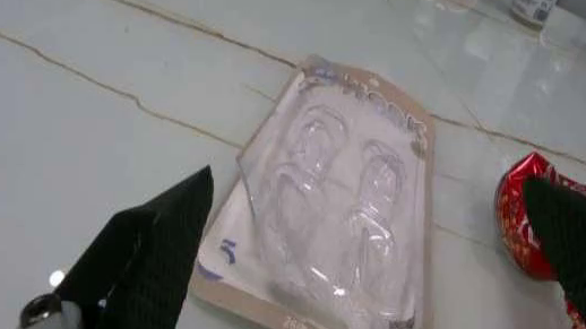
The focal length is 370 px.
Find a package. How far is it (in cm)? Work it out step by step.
Pixel: (339, 225)
Opposite edges: (238, 160), (429, 263)
Apparent size = √((429 - 238)² + (263 - 160)²) = 217 px
Actual size ≈ 11.5 cm
Distance = focal length × actual size / apparent size = 370 × 11.5 / 217 = 19.6 cm
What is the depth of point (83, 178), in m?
0.181
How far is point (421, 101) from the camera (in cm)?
31.2
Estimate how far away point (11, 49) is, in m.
0.226
